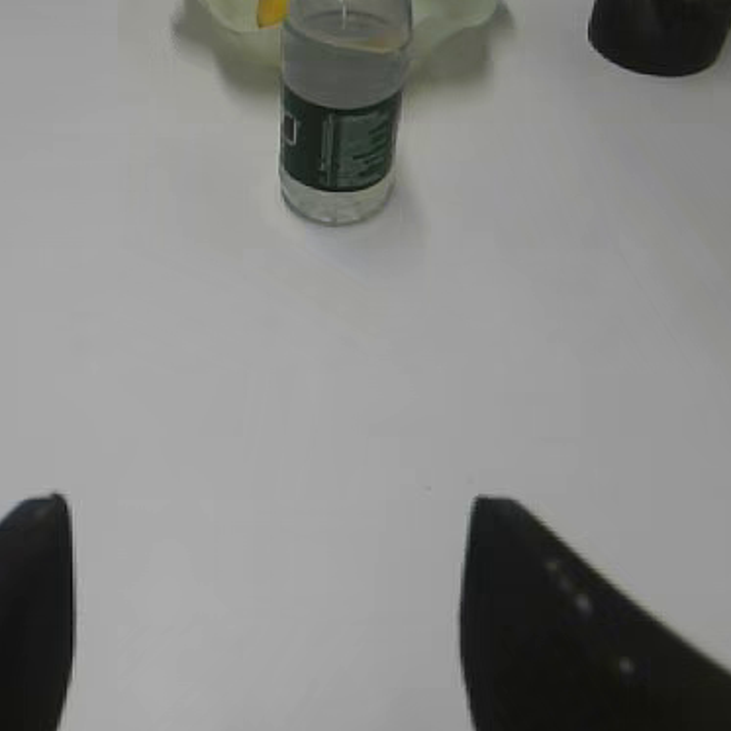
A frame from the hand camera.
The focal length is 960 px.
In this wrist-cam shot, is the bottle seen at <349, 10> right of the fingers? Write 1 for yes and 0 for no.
1
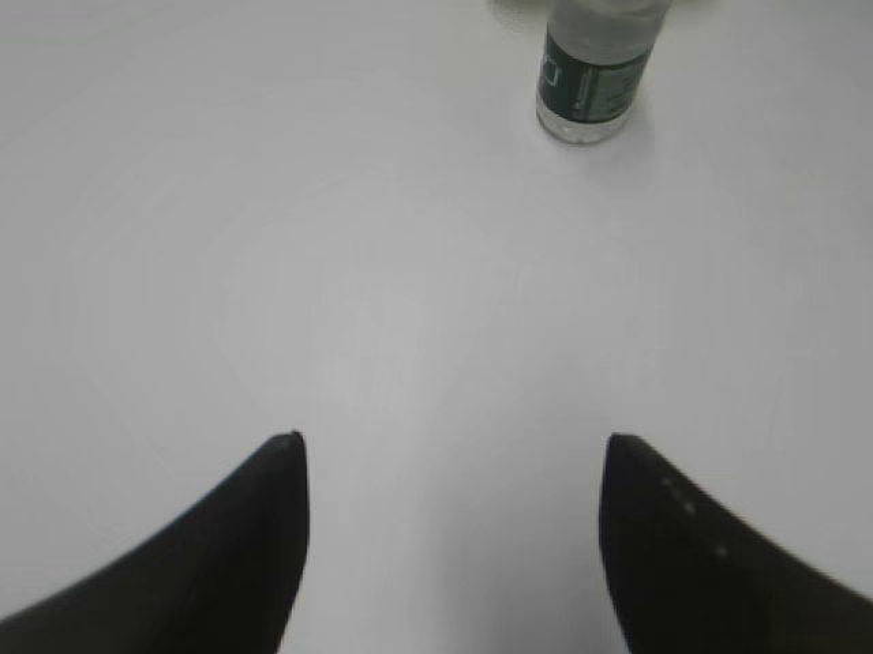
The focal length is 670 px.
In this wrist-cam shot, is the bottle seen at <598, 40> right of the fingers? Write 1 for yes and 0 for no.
1
